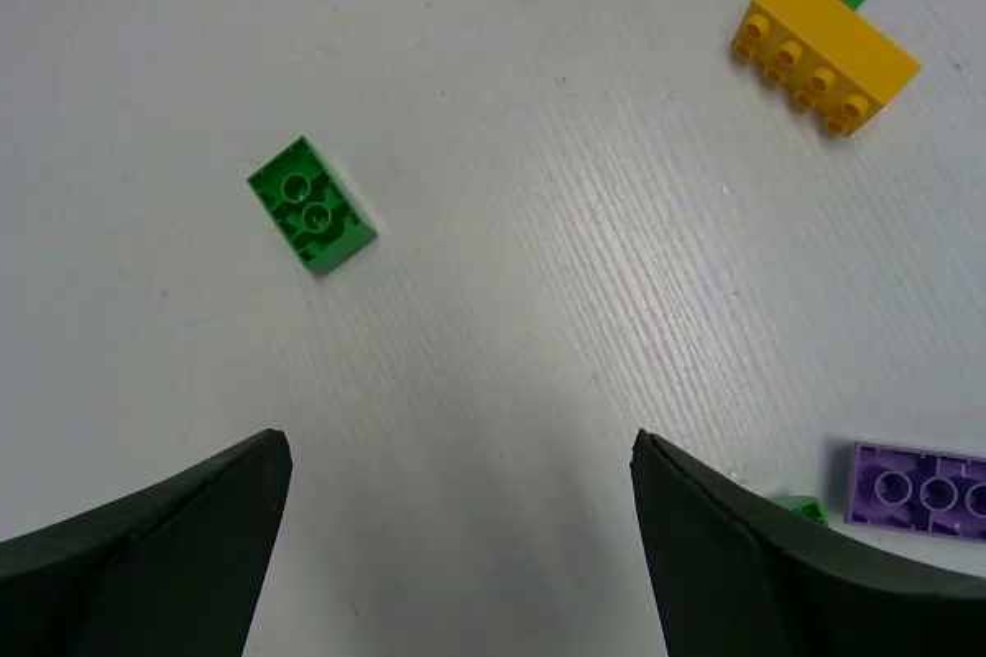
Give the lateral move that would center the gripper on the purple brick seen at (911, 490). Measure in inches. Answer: right 6.4 inches
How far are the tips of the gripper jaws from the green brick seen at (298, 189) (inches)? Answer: about 7.1 inches
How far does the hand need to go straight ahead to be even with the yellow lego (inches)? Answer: about 6.4 inches
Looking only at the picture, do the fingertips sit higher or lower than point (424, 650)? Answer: higher
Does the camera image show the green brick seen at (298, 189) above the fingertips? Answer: yes
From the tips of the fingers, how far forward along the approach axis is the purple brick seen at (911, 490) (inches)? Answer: about 1.4 inches
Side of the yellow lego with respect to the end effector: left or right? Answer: right
